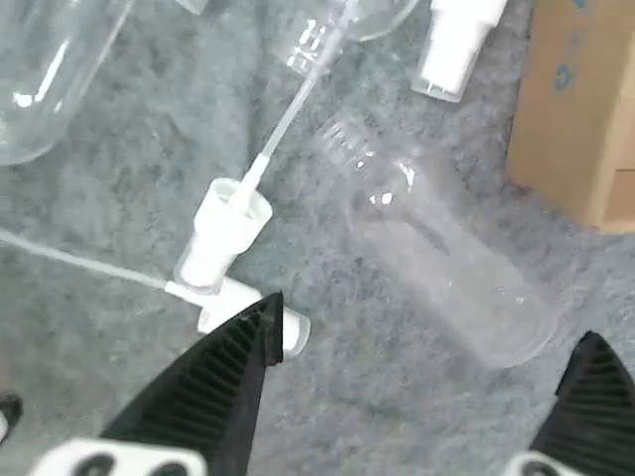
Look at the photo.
What depth would a depth sensor at the camera report for the point at (x=231, y=336) in mm? around 109 millimetres
What's the distance to the point at (x=465, y=403) from the camera position in mm? around 222 millimetres
What's the depth to the point at (x=91, y=457) in mm? around 72 millimetres
the depth at the point at (x=603, y=254) in mm? around 205 millimetres
need distance the point at (x=465, y=403) to the point at (x=379, y=250)
Give it in mm. around 96 millimetres
